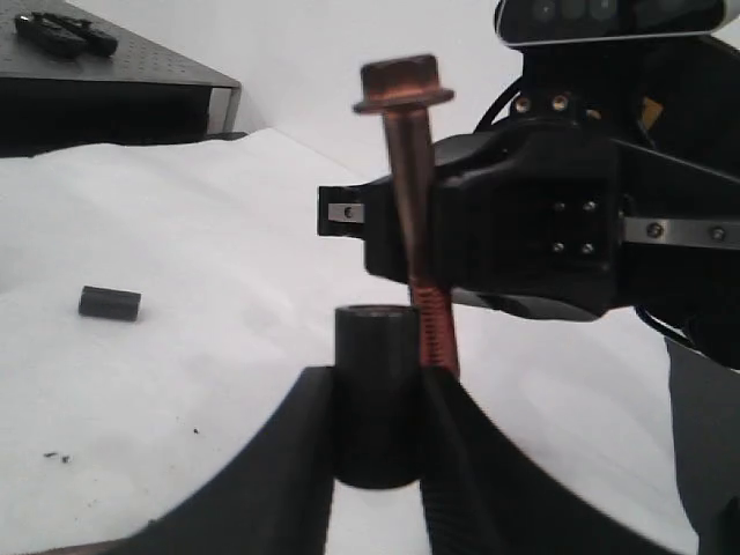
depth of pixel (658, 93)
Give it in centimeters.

About 17.3 cm

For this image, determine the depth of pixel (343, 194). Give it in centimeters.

About 19.6 cm

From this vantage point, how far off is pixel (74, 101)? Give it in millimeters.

About 614 mm

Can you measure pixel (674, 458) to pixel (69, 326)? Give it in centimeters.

About 42.5 cm

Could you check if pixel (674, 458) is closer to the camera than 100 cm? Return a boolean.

True

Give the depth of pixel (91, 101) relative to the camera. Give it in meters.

About 0.633 m

